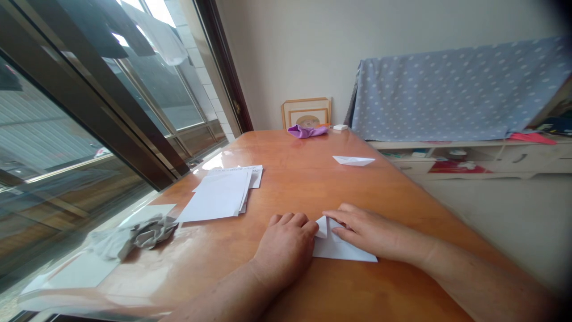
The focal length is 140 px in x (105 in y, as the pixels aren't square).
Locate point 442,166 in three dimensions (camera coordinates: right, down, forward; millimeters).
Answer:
(1535, 13, 1412)

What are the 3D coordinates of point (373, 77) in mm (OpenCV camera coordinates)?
(593, -809, 990)

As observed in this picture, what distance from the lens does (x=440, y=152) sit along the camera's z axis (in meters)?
1.479

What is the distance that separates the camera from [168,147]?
63.1 cm

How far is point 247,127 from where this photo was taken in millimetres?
1363

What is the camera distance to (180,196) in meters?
0.471

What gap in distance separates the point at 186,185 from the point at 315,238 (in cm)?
50.1

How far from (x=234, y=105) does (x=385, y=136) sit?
4.564 feet

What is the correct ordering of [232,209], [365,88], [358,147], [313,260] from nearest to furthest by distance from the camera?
[313,260]
[232,209]
[358,147]
[365,88]

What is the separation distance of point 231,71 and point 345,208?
1401 mm

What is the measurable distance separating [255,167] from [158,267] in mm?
397

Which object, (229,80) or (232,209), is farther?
(229,80)

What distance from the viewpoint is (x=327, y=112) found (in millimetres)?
1406

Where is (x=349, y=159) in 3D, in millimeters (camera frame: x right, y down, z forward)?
(229, -30, 525)

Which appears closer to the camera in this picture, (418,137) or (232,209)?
(232,209)

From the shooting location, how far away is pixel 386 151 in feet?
4.783

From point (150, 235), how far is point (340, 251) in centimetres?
39.2

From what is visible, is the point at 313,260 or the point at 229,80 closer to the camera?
the point at 313,260

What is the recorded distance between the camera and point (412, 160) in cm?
133.9

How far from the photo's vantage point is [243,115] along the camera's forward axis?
50.19 inches

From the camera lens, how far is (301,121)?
1456mm

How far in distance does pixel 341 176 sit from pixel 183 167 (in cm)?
72.0

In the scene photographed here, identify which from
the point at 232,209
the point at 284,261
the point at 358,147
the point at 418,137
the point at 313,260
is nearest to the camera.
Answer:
the point at 284,261
